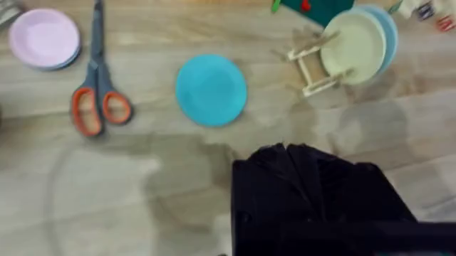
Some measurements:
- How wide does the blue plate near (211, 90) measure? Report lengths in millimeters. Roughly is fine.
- I'd say 114 mm.
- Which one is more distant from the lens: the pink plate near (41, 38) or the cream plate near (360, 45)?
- The more distant is the cream plate.
